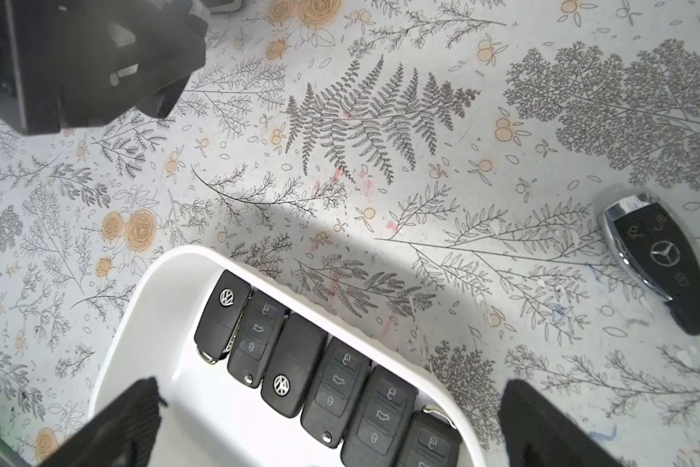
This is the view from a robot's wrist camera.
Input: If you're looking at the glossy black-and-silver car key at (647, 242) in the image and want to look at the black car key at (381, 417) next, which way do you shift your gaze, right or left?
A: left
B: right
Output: A
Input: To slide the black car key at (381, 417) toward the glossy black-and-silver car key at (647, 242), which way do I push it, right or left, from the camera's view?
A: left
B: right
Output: B
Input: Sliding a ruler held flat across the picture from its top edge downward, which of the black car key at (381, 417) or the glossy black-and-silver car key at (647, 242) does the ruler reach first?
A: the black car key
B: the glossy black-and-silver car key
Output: B
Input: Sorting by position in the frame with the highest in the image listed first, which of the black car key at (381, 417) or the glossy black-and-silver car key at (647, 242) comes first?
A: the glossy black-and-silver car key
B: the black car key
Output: A
